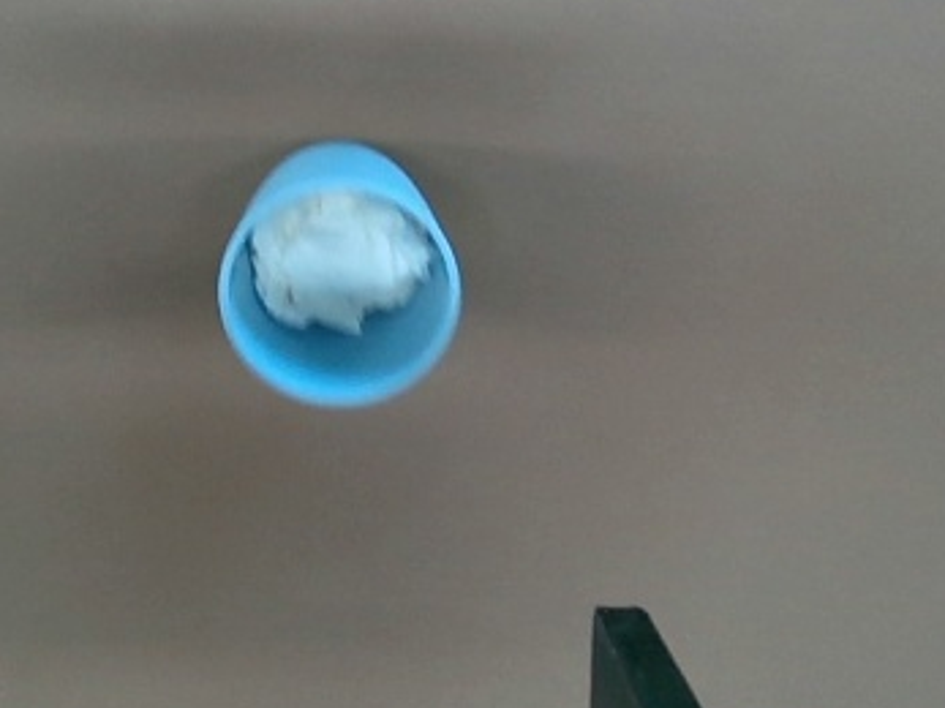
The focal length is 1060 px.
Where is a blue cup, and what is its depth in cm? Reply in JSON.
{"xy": [328, 368], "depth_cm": 37.5}
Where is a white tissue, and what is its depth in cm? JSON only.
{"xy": [339, 260], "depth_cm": 38.4}
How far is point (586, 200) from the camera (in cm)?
44.4
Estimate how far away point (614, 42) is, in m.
0.423
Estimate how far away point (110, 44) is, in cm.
42.0
